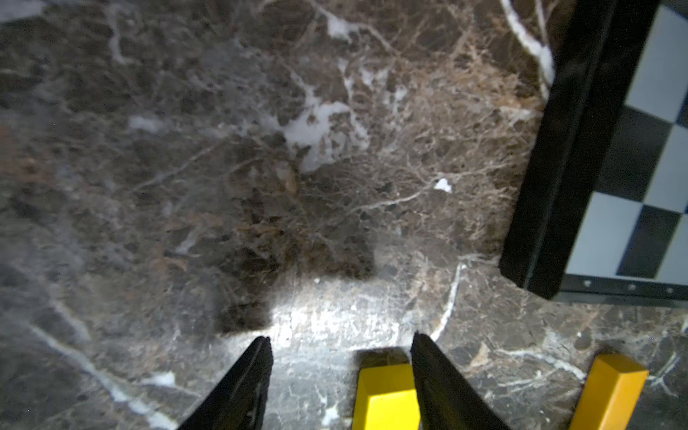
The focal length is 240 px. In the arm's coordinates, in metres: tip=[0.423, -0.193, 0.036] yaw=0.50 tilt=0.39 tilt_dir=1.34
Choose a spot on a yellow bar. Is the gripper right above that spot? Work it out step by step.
Yellow bar: pixel (617, 377)
Going straight down, the gripper lands at: (329, 319)
Error right in the picture ≈ 0.186 m
Error up in the picture ≈ -0.060 m
Picture right, in the arm's axes = (cos(yaw), sin(yaw)) = (cos(0.50), sin(0.50)) = (0.878, 0.479)
Picture up, in the arm's axes = (-sin(yaw), cos(yaw)) = (-0.479, 0.878)
Move = error right × picture right + error up × picture up = 0.186 × (0.878, 0.479) + (-0.060) × (-0.479, 0.878) = (0.192, 0.036) m
Target = tip + move = (0.423, -0.193) + (0.192, 0.036) = (0.615, -0.157) m
Length of the move = √(0.192² + 0.036²) = 0.195 m
Lined up (within 0.02 m)? 0.195 ≥ 0.02, so no
